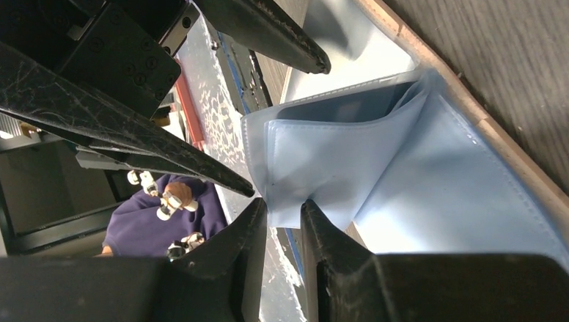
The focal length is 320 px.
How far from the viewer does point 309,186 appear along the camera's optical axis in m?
0.13

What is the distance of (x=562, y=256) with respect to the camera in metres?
0.08

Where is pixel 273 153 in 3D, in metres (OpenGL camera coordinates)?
(-0.004, 0.002, -0.108)

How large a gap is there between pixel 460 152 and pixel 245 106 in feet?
0.85

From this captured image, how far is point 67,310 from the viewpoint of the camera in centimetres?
3.1

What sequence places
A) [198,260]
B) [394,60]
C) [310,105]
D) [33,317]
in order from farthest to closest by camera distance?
[394,60] > [310,105] > [198,260] > [33,317]

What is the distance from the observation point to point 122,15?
0.451 feet

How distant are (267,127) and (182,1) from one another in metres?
0.11

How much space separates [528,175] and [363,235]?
94mm

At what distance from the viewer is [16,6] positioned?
0.12 metres

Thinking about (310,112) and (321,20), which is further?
(321,20)

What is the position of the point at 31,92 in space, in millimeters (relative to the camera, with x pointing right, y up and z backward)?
(-82, 22, -103)

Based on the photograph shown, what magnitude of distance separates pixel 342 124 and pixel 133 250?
1235 millimetres

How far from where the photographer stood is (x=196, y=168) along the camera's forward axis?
0.402 ft

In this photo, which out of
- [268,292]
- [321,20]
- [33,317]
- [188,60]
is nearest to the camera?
[33,317]

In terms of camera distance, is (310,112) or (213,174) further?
(213,174)

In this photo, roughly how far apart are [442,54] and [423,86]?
0.040ft

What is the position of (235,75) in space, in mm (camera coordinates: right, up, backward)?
(-51, 90, -337)

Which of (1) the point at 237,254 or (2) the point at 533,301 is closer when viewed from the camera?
(2) the point at 533,301

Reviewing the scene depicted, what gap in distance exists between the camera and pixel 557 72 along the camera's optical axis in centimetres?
7.6

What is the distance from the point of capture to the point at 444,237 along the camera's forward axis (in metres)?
0.12

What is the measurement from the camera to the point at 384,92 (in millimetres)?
105

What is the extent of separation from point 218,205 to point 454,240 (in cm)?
105.1
